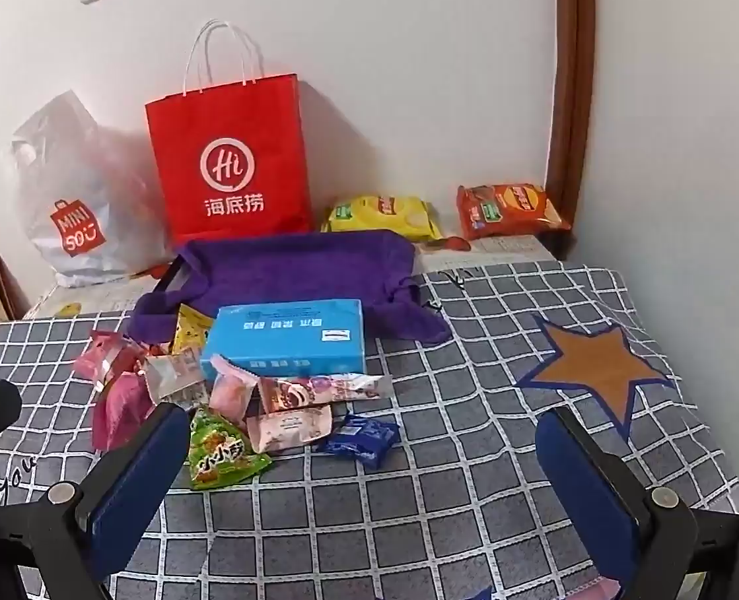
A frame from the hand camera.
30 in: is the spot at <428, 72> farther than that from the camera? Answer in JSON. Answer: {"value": false}
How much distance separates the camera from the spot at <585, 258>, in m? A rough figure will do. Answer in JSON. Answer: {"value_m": 0.69}
